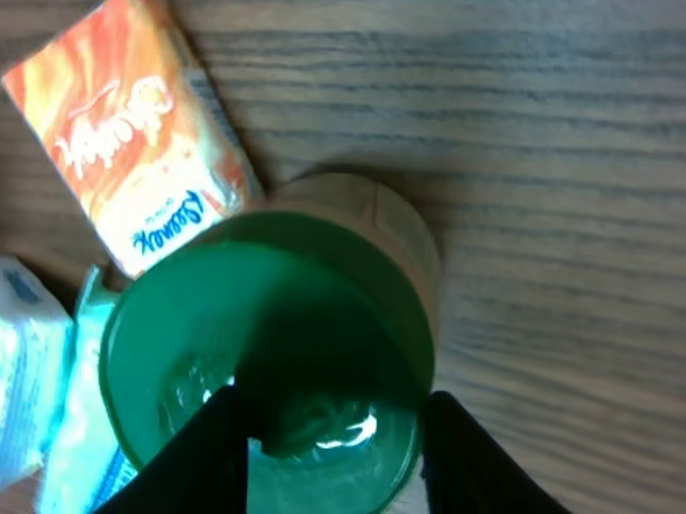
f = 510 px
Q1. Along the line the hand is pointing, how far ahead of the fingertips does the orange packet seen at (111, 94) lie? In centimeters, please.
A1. 7.6

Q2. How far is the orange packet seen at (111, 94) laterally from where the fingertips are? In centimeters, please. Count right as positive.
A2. -6.9

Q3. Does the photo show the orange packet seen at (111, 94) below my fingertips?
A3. no

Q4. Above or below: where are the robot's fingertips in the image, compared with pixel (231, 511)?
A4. above

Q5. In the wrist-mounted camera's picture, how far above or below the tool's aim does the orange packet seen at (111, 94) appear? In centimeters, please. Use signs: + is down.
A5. -4.7

